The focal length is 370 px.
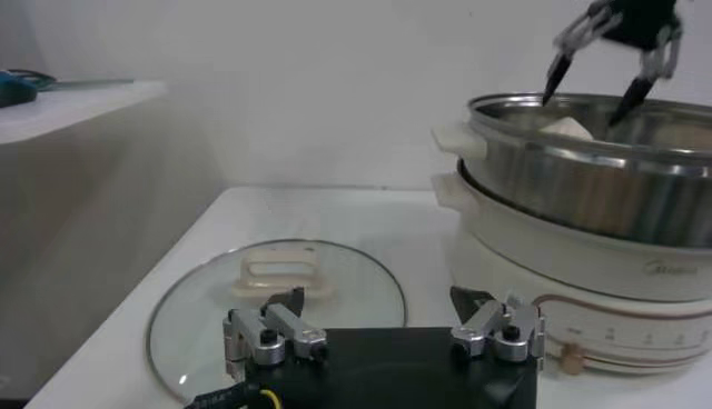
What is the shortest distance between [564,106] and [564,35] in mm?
102

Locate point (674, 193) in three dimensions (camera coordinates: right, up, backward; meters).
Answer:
(0.221, 0.010, -0.253)

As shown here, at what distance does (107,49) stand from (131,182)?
256 millimetres

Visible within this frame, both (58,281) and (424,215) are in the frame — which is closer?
(424,215)

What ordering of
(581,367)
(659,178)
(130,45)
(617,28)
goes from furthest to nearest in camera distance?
(130,45), (617,28), (581,367), (659,178)

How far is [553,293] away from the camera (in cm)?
32.2

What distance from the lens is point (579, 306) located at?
312 mm

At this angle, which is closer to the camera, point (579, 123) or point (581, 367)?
point (581, 367)

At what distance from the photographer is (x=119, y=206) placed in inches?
30.66

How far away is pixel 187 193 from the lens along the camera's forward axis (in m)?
0.764

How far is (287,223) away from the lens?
60.4 centimetres

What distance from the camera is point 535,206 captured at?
0.306 metres

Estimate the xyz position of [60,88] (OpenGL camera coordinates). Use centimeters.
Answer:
(-40.7, 16.3, -49.3)

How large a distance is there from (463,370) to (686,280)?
0.254 m

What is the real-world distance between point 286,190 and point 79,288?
0.600 m

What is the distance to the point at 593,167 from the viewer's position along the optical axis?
0.879 ft

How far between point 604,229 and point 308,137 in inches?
21.11

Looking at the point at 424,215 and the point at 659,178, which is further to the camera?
the point at 424,215

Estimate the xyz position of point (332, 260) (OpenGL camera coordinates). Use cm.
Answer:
(-3.8, -7.2, -50.4)

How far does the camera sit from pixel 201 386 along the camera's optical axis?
1.075ft

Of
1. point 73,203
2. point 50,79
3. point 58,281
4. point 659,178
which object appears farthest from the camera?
point 58,281

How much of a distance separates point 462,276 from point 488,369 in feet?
0.926

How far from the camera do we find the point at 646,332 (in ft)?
0.994
